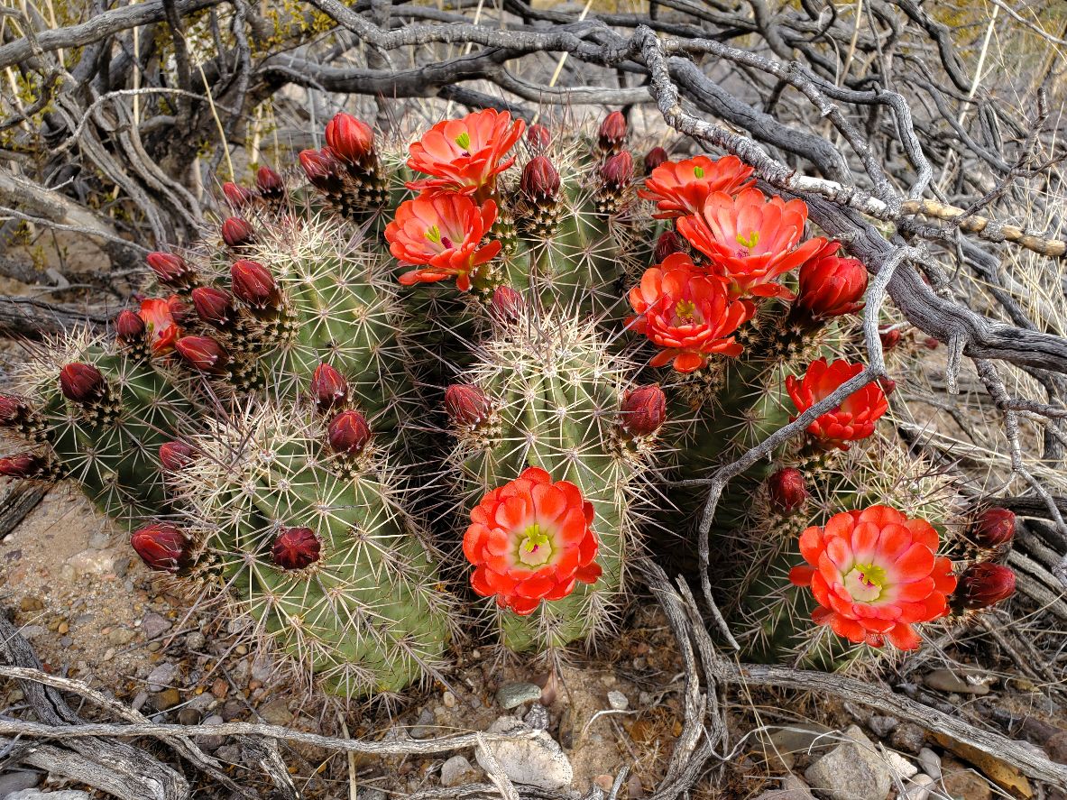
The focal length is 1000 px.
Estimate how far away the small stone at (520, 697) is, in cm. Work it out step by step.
Edges: (497, 701), (540, 687)
Real size ≈ 2.1 cm
Apparent size = √((540 - 497)² + (701 - 687)²) = 45 px
Distance from the camera = focal length × real size / apparent size = 1000 × 2.1 / 45 = 46.7 cm
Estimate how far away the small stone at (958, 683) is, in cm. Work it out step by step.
Edges: (923, 676), (989, 690)
Real size ≈ 3.4 cm
Apparent size = √((989 - 923)² + (690 - 676)²) = 67 px
Distance from the camera = focal length × real size / apparent size = 1000 × 3.4 / 67 = 50.7 cm
